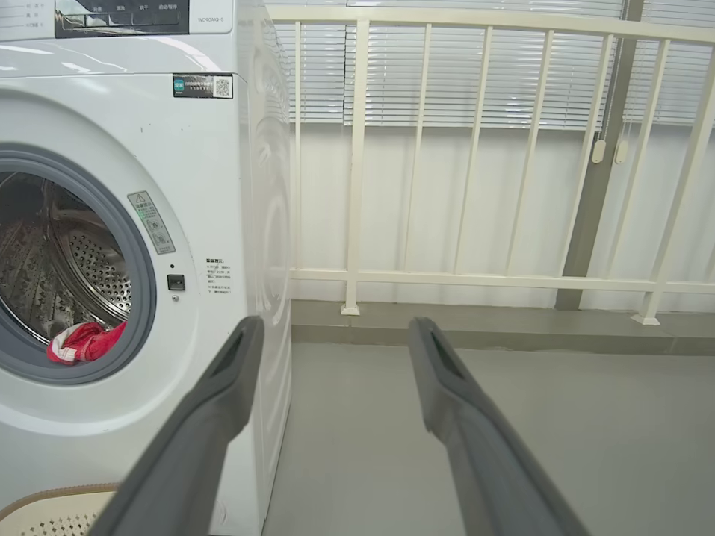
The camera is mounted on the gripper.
The camera depth at the cream railing at (530, 148) is 143 centimetres.
Point (542, 181) has a depth from the camera of 148 centimetres.
The distance between the lens and point (507, 89) is 138 centimetres.
